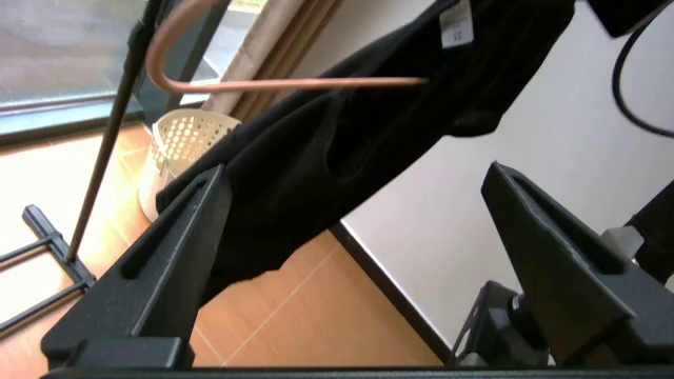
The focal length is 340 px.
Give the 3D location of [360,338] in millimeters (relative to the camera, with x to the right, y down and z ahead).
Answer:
(119, 628, 1434)

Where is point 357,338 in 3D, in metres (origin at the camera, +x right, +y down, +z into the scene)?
(0.105, 0.623, 1.423)

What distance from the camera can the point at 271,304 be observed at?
1288 millimetres

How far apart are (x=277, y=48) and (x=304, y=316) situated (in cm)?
102.0

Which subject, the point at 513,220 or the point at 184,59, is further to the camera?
the point at 184,59

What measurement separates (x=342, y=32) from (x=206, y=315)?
1.270 m

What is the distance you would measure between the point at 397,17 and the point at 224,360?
1413 mm

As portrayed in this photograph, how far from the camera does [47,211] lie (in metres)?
1.008

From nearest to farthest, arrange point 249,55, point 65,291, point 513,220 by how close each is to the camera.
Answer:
1. point 513,220
2. point 65,291
3. point 249,55

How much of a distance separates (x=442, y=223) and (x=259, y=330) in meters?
0.847

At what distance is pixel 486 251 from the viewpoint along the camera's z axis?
1.390m

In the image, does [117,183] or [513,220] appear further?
[117,183]

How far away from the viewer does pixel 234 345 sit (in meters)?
1.114

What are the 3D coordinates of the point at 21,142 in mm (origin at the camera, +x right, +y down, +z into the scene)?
(-992, -151, 1081)

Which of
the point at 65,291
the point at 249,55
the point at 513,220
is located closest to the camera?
the point at 513,220

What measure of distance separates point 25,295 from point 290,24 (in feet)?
3.627

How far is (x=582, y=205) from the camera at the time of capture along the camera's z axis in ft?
3.962

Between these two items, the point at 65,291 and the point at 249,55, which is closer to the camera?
the point at 65,291

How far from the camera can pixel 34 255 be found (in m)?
0.924

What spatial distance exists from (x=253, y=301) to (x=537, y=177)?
1145 millimetres

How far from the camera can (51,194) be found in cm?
104.1

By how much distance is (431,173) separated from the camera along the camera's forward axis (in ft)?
4.698

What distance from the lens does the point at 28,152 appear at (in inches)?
42.39
